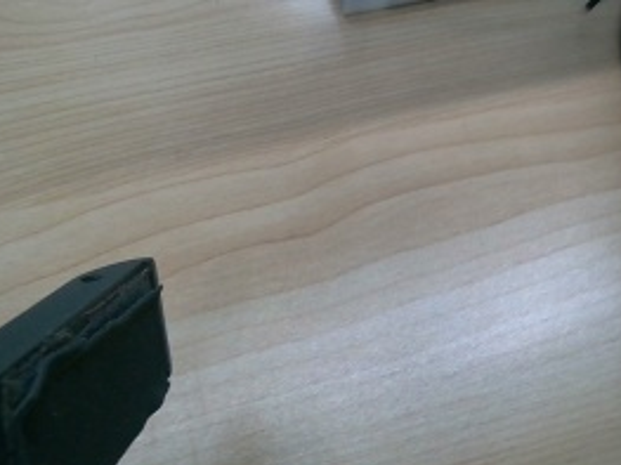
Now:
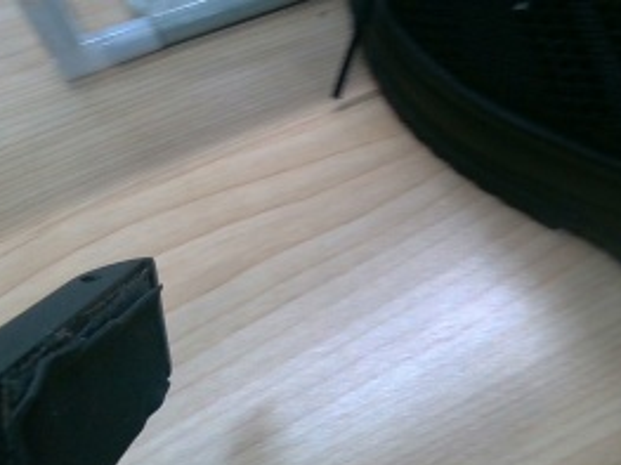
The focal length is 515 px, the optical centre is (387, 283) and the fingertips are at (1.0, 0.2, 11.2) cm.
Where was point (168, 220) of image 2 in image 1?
[450, 155]
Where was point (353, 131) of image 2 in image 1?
[612, 107]
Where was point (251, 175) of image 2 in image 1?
[522, 130]
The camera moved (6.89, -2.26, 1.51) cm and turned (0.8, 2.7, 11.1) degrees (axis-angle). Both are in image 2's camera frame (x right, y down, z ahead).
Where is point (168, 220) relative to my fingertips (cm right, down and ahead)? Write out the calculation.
Match in image 1: (450, 155)
Lens distortion: small
Without the rotation = (450, 155) rotated by (-0.8, -2.7, -11.1) degrees = (401, 156)
Shift in x = 401 - 168 = 233 px
Pixels from centre = 401 - 387 = 14 px
Depth = (focal length × move right - pixels from centre × move ahead) / shift = (515 × 6.89 - 14 × 1.51) / 233 = (3548.35 - 21.14) / 233 = 3527.21 / 233 = 15.1 cm
Right of the camera = (x - centre x) × depth / focal length = (168 - 387) × 15.1 / 515 = -6.4 cm
Down from the camera = (y - centre y) × depth / focal length = (220 - 283) × 15.1 / 515 = -1.8 cm
From the fingertips = (right, down, depth) - fingertips = (-6.4, -1.8, 15.1) - (1.0, 0.2, 11.2) = (-7.4, -2.0, 3.9) cm
Between the fingers? no
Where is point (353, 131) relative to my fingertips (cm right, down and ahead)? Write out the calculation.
Match in image 1: (612, 107)
Lens distortion: small
Without the rotation = (612, 107) rotated by (-0.8, -2.7, -11.1) degrees = (547, 81)
Shift in x = 547 - 353 = 194 px
Pixels from centre = 547 - 387 = 160 px
Depth = (focal length × move right - pixels from centre × move ahead) / shift = (515 × 6.89 - 160 × 1.51) / 194 = (3548.35 - 241.6) / 194 = 3306.75 / 194 = 17.0 cm
Right of the camera = (x - centre x) × depth / focal length = (353 - 387) × 17.0 / 515 = -1.1 cm
Down from the camera = (y - centre y) × depth / focal length = (131 - 283) × 17.0 / 515 = -5.0 cm
From the fingertips = (right, down, depth) - fingertips = (-1.1, -5.0, 17.0) - (1.0, 0.2, 11.2) = (-2.1, -5.2, 5.8) cm
Between the fingers? no
